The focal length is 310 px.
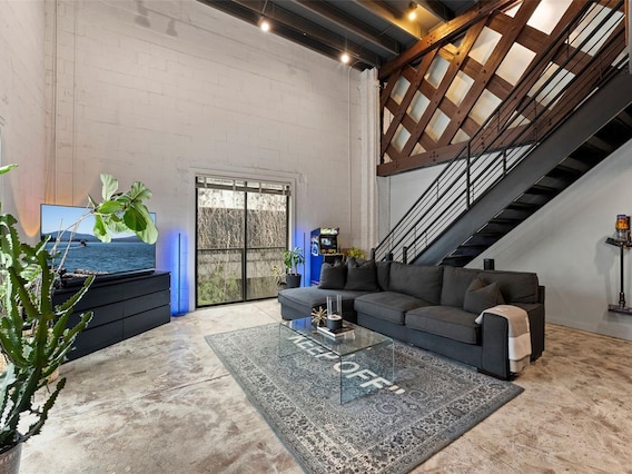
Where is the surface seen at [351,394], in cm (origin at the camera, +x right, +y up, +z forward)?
(29, -127, 249)

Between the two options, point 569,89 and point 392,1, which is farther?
point 392,1

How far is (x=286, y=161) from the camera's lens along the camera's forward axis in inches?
246

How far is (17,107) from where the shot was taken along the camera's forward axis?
3.35 meters

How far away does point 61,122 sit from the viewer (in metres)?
4.48

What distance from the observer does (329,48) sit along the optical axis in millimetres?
6393

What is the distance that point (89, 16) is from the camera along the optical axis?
462 centimetres

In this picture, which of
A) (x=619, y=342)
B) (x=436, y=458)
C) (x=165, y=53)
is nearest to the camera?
(x=436, y=458)

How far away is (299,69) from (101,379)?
610cm

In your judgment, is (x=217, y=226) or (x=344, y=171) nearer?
(x=217, y=226)

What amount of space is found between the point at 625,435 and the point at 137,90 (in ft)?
21.9

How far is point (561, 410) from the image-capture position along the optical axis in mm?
2207

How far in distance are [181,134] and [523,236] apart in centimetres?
571

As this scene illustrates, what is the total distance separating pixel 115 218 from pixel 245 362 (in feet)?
6.19

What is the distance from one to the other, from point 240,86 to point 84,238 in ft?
12.0

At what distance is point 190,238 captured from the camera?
5360 millimetres

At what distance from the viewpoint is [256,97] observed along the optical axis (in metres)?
5.92

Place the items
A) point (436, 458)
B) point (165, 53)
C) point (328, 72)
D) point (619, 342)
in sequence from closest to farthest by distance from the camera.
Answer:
point (436, 458) → point (619, 342) → point (165, 53) → point (328, 72)

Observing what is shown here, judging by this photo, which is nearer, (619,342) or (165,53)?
(619,342)

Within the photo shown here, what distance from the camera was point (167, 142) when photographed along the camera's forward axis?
17.0 feet

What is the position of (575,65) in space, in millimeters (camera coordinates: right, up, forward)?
(3530, 2335, 4030)

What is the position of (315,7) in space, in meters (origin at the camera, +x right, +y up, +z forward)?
(0.00, 3.76, 5.07)

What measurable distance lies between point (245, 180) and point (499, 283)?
446 centimetres
